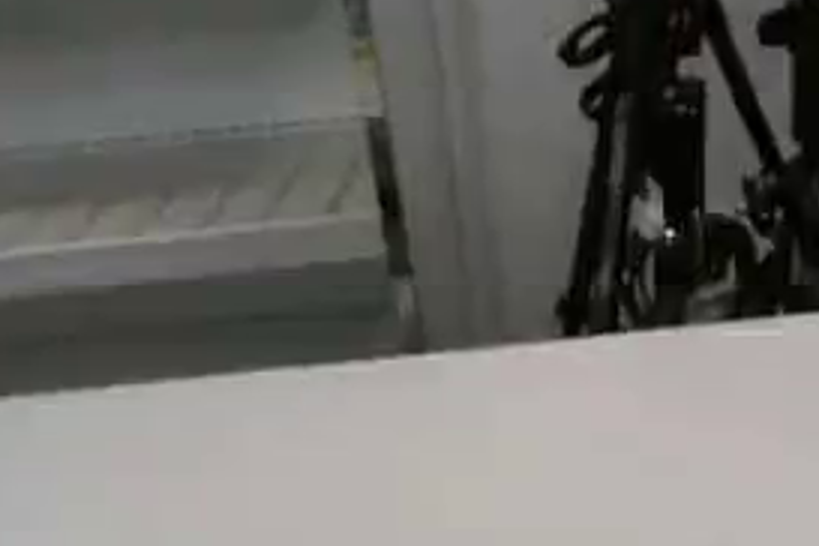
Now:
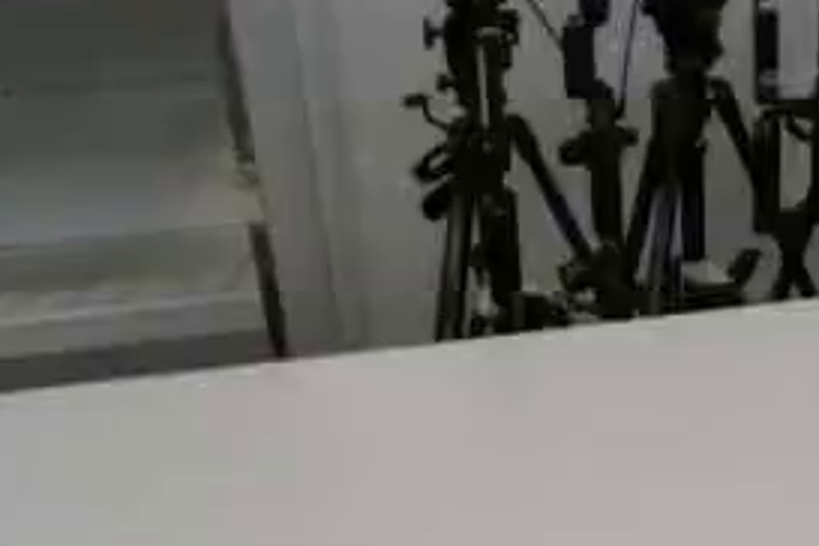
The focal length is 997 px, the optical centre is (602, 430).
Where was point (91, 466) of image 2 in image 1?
out of view
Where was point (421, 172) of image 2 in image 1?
[566, 53]
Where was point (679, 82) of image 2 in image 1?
out of view
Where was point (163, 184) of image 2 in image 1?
[263, 67]
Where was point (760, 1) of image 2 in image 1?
out of view
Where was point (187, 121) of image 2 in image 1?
out of view
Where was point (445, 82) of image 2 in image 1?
out of view
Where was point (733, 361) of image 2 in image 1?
out of view
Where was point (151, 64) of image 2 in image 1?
out of view
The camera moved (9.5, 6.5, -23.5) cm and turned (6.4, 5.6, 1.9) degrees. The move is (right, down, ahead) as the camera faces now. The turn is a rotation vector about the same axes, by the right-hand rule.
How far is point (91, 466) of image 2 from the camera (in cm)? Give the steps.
In image 1: out of view, so can't triangulate
Depth ≈ 55.1 cm
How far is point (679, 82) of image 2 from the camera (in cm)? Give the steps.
In image 1: out of view, so can't triangulate
Depth ≈ 127.2 cm
